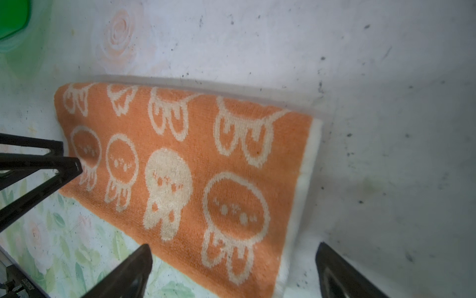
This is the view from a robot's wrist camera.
In this image, is the orange towel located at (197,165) less than 0.1 m from the tips of the fingers? Yes or no? Yes.
